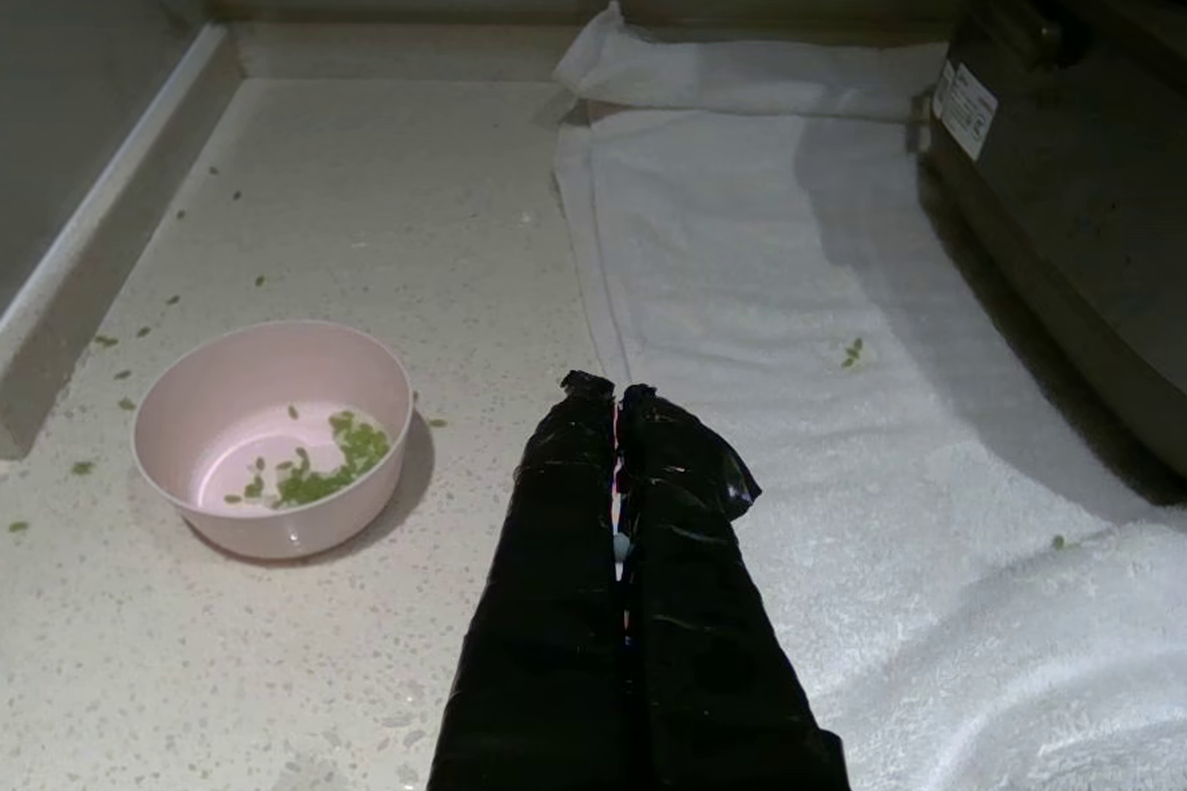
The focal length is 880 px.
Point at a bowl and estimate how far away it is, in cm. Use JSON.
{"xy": [239, 406], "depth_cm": 41.8}
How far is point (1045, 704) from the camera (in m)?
0.322
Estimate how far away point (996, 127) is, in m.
0.416
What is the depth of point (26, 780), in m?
0.315
